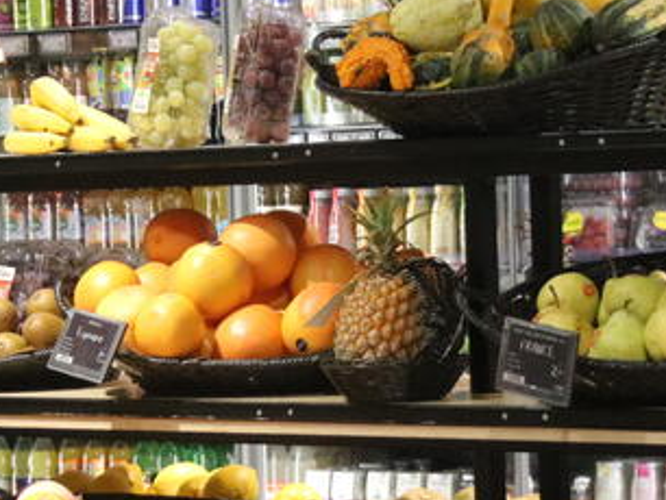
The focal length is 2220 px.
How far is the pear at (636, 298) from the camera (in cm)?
306.2
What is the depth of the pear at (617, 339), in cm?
297.5
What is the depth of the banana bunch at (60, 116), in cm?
373.6
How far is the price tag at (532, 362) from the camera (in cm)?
297.7
